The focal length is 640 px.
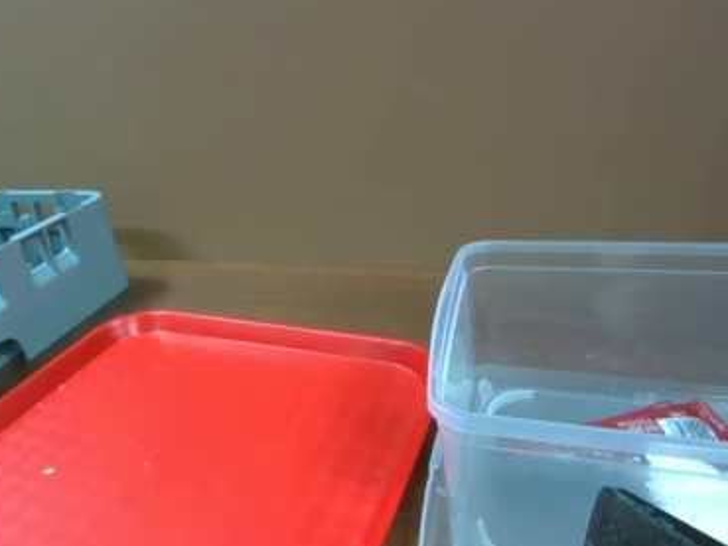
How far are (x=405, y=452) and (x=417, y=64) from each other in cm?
33.2

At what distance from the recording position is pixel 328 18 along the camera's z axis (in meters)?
0.554

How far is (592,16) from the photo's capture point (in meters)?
0.514

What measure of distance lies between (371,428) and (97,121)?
1.487 feet

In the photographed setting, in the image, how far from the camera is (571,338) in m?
0.418

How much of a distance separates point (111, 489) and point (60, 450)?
0.206ft

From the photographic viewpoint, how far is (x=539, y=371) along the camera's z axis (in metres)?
0.433

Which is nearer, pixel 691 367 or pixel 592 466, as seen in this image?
pixel 592 466

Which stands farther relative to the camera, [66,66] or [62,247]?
[66,66]

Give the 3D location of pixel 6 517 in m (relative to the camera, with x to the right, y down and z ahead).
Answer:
(-0.206, 0.142, 0.344)

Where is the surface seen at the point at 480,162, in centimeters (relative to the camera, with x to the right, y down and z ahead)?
(9.9, -9.6, 57.9)

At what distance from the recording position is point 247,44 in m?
0.579

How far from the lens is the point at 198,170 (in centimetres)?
64.4

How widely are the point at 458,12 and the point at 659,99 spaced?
170mm

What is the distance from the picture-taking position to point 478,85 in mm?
553

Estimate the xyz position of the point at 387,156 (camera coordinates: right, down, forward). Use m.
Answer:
(0.020, -0.106, 0.595)

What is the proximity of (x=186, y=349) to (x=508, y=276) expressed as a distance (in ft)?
0.858

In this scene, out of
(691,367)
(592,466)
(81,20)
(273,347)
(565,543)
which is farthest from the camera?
(81,20)

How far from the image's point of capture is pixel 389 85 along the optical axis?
568mm

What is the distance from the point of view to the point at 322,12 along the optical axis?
554mm

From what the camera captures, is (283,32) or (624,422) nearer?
(624,422)

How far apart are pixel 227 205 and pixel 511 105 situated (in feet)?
0.950

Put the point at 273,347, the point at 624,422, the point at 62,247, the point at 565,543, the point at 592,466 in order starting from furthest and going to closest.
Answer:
the point at 62,247 > the point at 273,347 > the point at 624,422 > the point at 565,543 > the point at 592,466
